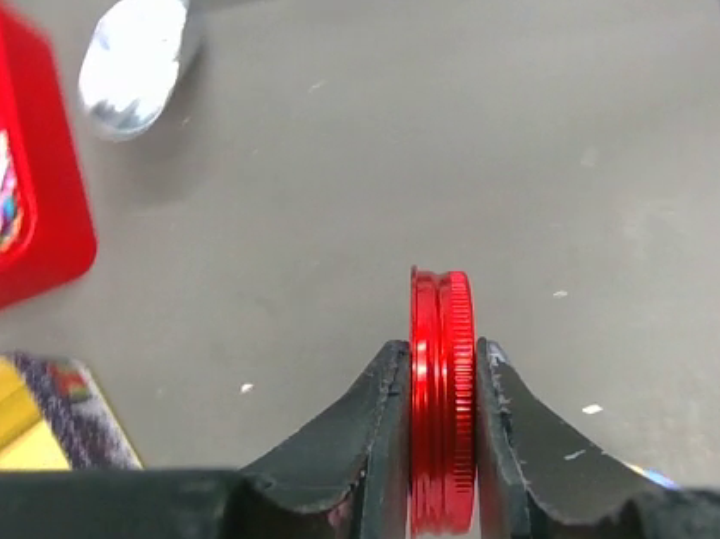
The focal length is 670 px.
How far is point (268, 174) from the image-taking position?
40.1 centimetres

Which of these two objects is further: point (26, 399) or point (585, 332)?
point (26, 399)

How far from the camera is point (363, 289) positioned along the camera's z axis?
1.219ft

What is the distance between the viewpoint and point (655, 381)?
0.323 metres

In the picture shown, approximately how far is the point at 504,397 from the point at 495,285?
252 millimetres

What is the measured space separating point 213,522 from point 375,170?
358 millimetres

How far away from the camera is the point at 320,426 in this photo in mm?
98

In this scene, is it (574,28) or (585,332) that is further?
(574,28)

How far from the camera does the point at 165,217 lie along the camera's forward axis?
411 mm

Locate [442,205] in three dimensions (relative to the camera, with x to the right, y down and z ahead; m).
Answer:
(0.046, -0.036, 0.371)

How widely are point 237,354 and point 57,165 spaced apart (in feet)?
0.500

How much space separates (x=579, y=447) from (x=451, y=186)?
11.62 inches

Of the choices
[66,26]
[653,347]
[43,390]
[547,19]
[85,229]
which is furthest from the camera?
[66,26]

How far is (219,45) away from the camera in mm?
429

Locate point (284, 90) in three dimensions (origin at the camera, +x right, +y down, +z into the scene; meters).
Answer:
(-0.044, -0.108, 0.410)

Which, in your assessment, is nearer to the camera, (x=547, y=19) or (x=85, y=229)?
(x=547, y=19)

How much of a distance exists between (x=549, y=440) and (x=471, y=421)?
43 millimetres

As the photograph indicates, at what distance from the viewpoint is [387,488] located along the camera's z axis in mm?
73

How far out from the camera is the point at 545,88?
37.0cm

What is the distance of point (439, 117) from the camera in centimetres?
38.2

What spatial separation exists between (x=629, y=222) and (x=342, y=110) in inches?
6.92

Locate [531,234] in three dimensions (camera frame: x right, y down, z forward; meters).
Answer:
(0.093, -0.019, 0.355)

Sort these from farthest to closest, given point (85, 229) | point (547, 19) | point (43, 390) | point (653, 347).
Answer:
point (85, 229) > point (547, 19) > point (43, 390) > point (653, 347)
